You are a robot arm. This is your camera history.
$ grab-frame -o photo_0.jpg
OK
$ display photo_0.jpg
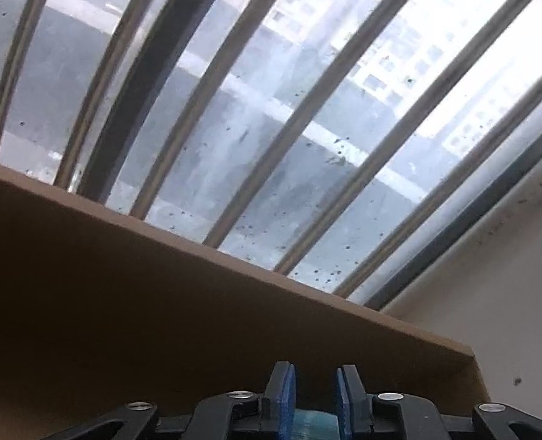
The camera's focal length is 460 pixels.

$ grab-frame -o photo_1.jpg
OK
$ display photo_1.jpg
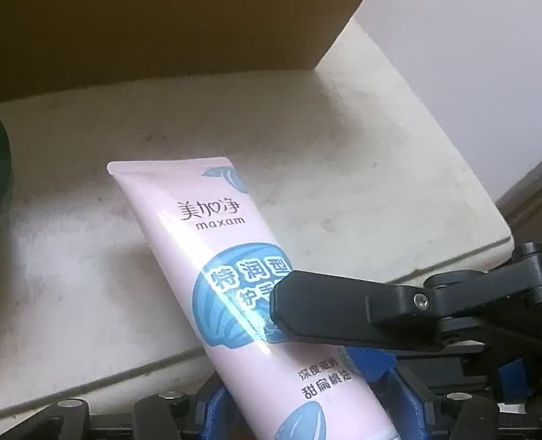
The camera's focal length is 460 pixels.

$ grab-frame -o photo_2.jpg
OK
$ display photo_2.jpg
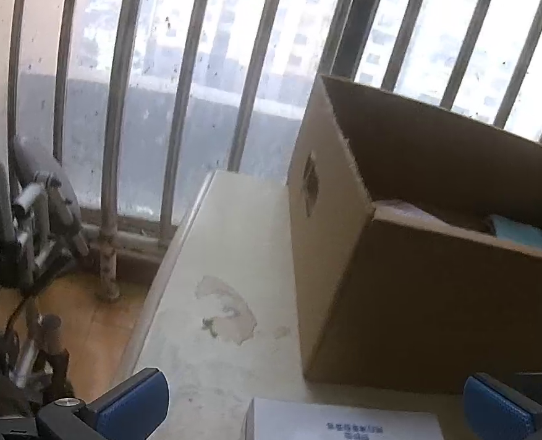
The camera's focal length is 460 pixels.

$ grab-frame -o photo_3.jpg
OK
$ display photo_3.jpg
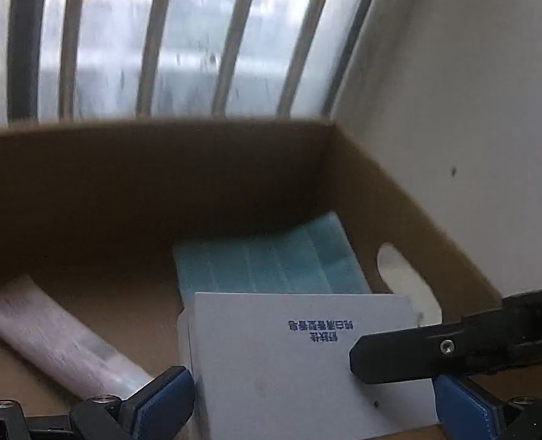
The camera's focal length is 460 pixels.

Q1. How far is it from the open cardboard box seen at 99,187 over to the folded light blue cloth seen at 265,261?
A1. 0.140 m

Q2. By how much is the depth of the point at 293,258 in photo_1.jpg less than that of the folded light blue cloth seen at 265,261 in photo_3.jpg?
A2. 0.158 m

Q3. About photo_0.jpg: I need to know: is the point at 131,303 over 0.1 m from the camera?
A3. Yes

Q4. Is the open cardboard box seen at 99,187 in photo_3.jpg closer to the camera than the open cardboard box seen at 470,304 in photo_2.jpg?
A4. No

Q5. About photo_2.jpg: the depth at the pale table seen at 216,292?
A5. 0.287 m

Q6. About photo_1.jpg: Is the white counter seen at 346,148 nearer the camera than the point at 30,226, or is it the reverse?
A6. The point at 30,226

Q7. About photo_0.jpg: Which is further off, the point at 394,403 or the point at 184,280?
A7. The point at 184,280

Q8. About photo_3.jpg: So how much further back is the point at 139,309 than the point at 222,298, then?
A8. 0.164 m

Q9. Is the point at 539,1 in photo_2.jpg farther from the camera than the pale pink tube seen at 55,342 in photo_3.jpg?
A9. Yes

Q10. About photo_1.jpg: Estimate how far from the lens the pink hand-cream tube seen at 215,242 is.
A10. 0.133 m

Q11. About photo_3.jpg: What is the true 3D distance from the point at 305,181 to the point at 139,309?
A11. 0.163 m

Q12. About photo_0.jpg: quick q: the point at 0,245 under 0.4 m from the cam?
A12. Yes

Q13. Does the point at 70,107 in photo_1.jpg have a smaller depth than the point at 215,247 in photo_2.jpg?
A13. Yes

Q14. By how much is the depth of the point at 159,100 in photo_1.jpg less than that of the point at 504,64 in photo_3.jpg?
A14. 0.368 m

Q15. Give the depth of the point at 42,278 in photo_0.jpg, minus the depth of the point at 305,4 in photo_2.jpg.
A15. -0.539 m

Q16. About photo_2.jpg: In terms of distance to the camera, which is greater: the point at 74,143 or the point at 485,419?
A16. The point at 74,143

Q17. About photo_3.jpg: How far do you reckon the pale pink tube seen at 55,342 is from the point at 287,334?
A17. 0.179 m

